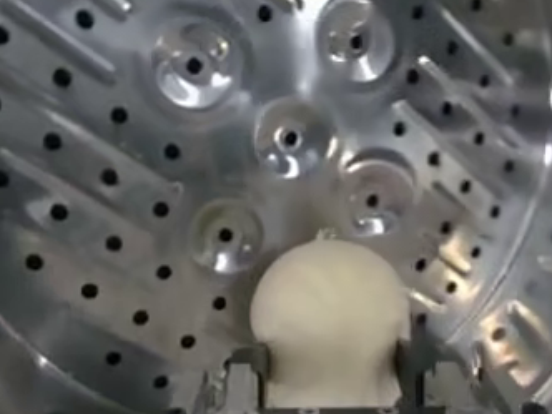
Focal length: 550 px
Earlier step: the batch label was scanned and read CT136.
Q: Point 132,7 or point 456,125: which one is farther away from the camera?
A: Point 456,125.
Q: What's the camera depth reading for the perforated tray @ 275,132? In centimeters, please.
A: Around 23.8 centimetres.
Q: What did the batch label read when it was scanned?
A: CT136
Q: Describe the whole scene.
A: A smooth, pale, rounded object sits between the gripper's dark jaws at the bottom of the view. Behind it is a shiny silver metal surface with many small round holes, raised ridges and several circular dimples.
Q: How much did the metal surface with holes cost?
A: Can't tell from the photo.
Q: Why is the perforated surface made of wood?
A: It isn't wood; the perforated surface is shiny metal.
